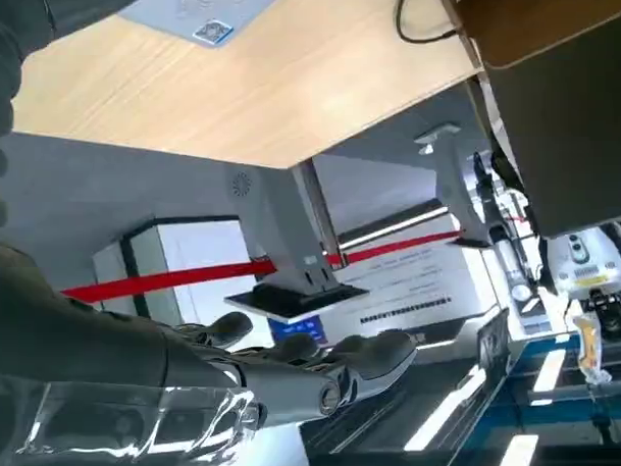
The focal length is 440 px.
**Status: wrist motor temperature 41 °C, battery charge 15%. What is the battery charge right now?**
15%

**Let me know whether pixel (565, 279) is farther from the camera than 3 m.**
No

**Roughly how far is the small blue label @ (213, 32) from pixel (296, 312) in the actual scene?**
About 1.212 m

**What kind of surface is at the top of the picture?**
It is a smooth, light wood-coloured tabletop.

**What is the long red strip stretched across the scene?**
A red barrier strap

**hey which is further back, the small blue label @ (213, 32) or pixel (295, 291)**
Pixel (295, 291)

**Depth-wise, which is further back, pixel (589, 212) or pixel (280, 307)?**
Pixel (280, 307)

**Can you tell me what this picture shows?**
A tilted view past a dark robotic hand shows a light wooden table, a red strap barrier, and a room with white cabinets and other equipment.

